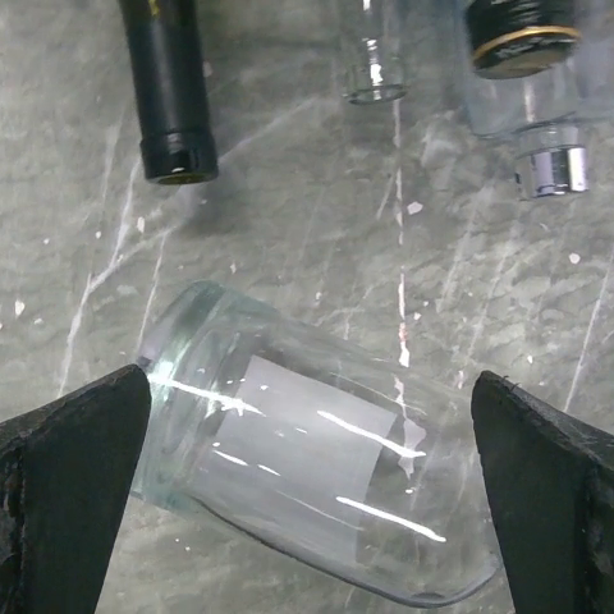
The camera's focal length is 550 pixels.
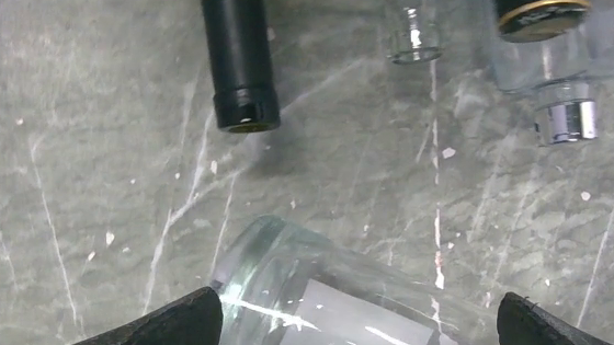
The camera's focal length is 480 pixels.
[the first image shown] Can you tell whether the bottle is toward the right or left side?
Right
